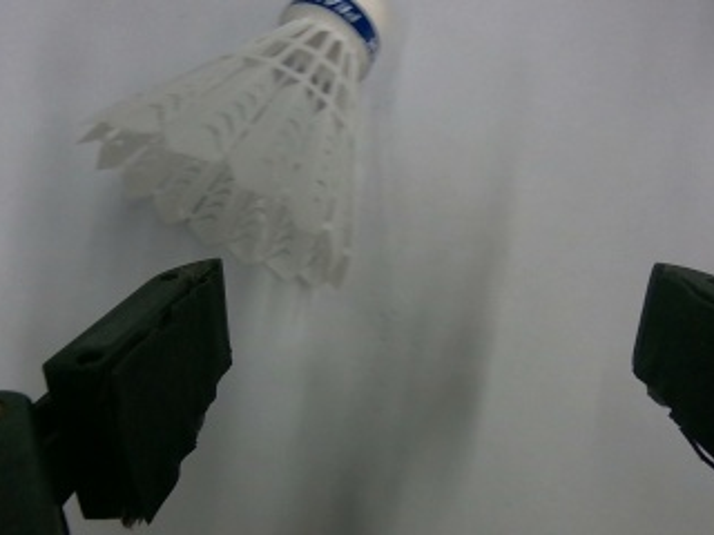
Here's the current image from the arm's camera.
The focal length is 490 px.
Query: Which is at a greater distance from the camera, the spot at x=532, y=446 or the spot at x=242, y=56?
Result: spot at x=532, y=446
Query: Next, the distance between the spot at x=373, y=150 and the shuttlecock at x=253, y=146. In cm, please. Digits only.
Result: 5.6
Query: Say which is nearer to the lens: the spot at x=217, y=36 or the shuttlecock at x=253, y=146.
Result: shuttlecock at x=253, y=146
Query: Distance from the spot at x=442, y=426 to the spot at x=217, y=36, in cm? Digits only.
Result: 13.2
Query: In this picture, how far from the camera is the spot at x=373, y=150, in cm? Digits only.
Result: 14.3
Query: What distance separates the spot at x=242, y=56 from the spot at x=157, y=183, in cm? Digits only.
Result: 5.5
